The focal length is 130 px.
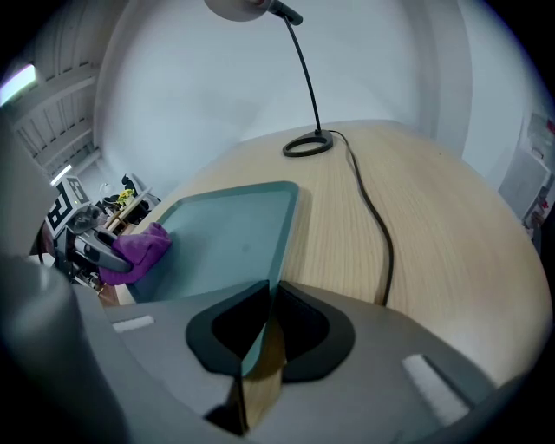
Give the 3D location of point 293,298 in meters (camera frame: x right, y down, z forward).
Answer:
(0.010, 0.052, 0.077)

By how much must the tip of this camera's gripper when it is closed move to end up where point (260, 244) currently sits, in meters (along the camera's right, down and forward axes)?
(-0.012, -0.025, 0.039)

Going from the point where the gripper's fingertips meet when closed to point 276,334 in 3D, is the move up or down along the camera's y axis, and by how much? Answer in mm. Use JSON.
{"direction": "down", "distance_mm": 48}

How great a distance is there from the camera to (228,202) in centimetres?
22.4

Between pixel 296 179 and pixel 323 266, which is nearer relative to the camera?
pixel 323 266

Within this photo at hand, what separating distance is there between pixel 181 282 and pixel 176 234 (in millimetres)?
103

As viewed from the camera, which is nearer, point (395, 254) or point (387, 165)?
point (395, 254)

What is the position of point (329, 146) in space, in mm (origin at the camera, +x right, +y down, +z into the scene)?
(128, -176, 283)

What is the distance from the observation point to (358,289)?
0.279ft

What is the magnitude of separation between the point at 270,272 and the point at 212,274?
0.069 metres

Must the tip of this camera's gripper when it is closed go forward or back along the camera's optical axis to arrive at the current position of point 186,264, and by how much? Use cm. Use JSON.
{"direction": "forward", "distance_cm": 4.2}

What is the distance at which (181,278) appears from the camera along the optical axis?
138 millimetres

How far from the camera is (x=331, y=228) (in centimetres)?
13.3

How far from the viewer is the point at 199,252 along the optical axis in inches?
6.10

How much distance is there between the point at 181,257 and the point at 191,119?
112.0cm

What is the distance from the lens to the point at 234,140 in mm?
767

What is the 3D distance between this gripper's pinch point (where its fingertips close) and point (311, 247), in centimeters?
5.1

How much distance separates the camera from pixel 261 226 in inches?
6.23

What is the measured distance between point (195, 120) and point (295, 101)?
0.739 m

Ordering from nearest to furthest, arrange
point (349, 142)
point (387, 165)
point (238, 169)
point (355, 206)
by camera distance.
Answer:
1. point (355, 206)
2. point (387, 165)
3. point (349, 142)
4. point (238, 169)

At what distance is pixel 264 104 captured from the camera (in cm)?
58.0

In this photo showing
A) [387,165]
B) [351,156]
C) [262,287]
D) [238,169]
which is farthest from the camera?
[238,169]

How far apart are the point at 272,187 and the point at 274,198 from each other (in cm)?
2.3

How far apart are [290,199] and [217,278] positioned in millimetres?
138

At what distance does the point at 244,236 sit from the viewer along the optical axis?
0.156 meters

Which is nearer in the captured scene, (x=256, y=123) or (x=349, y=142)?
(x=349, y=142)

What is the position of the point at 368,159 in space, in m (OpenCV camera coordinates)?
(0.172, -0.111, 0.205)
